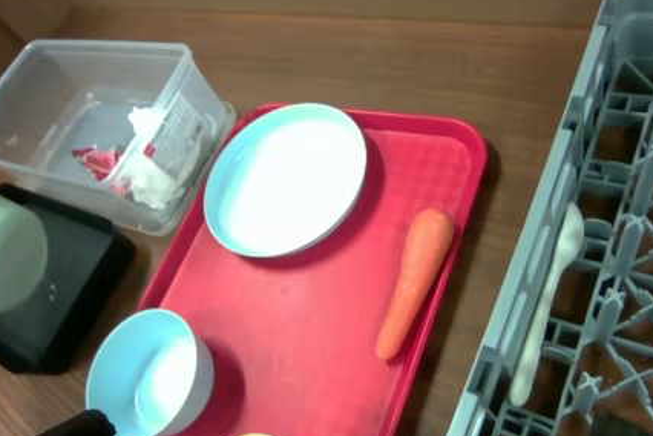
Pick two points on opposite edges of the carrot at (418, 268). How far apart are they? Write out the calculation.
True size ≈ 12.6 cm
Edges: (389, 358), (438, 211)
Apparent size = sqrt((438 - 389)^2 + (358 - 211)^2) = 155 px
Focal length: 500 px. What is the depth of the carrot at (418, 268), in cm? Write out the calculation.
Distance = focal length * true size / apparent size = 500 * 12.6 / 155 = 40.6 cm
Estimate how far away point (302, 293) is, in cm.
46.5
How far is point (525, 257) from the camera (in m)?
0.307
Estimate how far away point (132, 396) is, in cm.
46.4
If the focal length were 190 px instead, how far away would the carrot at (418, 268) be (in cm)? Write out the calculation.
Distance = focal length * true size / apparent size = 190 * 12.6 / 155 = 15.4 cm
